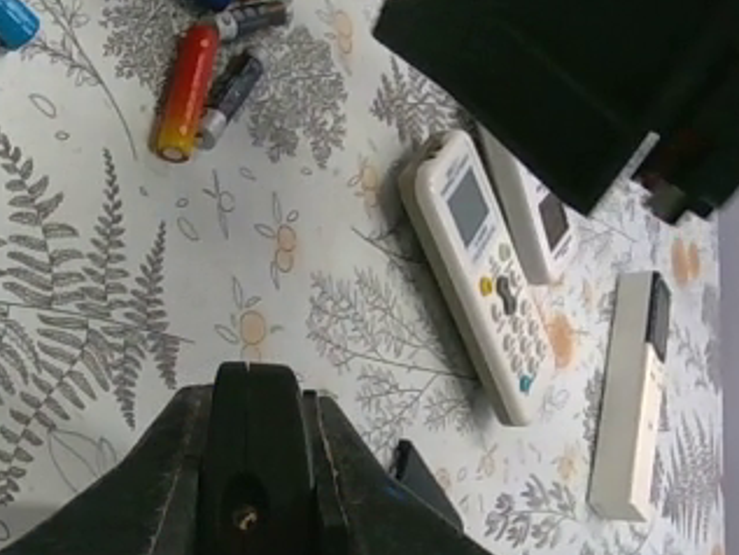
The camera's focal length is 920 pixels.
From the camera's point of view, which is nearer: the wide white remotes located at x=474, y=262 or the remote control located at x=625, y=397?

The wide white remotes

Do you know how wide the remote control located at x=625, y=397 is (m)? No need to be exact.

0.03m

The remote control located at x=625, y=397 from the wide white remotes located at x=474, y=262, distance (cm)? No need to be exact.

21cm

